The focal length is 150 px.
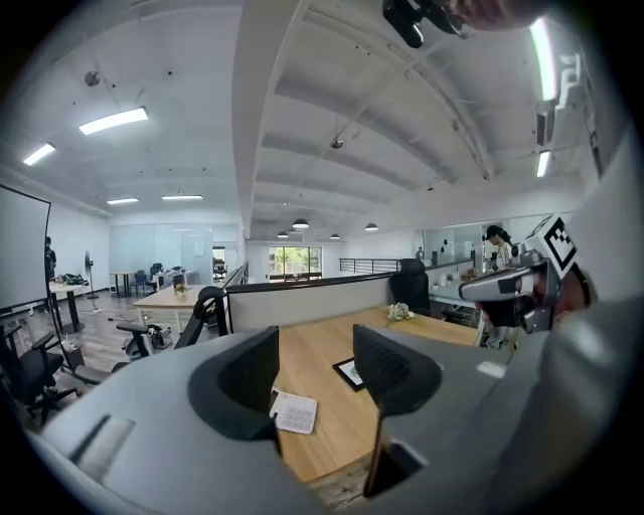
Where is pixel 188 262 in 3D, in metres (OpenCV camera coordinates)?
(-4.304, 0.217, 4.053)

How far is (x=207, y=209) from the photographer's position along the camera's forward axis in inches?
179.19

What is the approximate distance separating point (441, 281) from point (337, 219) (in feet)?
21.741

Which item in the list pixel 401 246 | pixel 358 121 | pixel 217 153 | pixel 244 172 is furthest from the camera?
pixel 401 246

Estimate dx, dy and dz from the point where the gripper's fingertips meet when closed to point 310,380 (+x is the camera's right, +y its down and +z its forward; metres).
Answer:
(-0.043, 0.391, 0.337)

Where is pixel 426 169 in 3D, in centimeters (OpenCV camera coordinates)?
(340.6, -277.3, 391.5)

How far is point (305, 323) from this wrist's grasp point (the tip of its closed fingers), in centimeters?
93.8

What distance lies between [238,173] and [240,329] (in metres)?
1.664

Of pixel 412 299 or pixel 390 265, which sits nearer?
pixel 412 299

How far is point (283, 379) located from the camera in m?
0.443

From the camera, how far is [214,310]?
742mm

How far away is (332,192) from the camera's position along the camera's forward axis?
5.495 meters

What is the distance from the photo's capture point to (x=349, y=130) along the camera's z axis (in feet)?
8.736

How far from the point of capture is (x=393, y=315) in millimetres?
935

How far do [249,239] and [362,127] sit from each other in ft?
21.444

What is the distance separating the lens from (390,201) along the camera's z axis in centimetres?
662.3

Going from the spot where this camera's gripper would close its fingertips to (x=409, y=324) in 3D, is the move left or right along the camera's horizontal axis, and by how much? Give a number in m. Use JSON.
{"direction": "right", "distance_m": 0.563}

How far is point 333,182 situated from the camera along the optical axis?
5.119 meters

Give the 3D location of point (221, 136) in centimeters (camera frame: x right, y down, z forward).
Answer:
(-213.9, -260.0, 244.4)

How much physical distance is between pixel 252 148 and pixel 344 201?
5.735 meters

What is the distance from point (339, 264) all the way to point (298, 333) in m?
7.054

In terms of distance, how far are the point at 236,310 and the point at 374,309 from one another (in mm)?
1030

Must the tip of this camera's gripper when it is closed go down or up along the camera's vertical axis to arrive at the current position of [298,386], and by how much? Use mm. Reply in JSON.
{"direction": "down", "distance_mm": 390}

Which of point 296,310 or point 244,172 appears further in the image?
point 244,172

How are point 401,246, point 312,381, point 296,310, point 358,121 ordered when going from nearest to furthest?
point 312,381, point 296,310, point 358,121, point 401,246

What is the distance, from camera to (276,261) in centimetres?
706.0

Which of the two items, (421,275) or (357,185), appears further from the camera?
(357,185)
